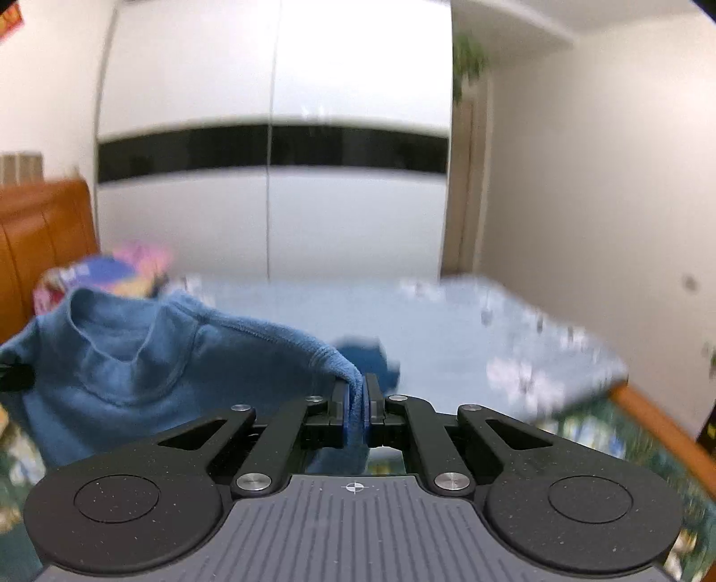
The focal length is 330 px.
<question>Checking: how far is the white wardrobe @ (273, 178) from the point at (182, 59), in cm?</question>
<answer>94 centimetres</answer>
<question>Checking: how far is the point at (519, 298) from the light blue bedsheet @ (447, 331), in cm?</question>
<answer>197 centimetres</answer>
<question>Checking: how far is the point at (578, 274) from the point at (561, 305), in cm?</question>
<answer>29 centimetres</answer>
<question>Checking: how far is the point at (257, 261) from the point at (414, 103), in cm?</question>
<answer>128 centimetres</answer>
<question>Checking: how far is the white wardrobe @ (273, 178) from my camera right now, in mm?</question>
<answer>1677 millimetres</answer>
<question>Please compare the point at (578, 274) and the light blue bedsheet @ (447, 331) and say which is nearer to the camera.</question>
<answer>The light blue bedsheet @ (447, 331)</answer>
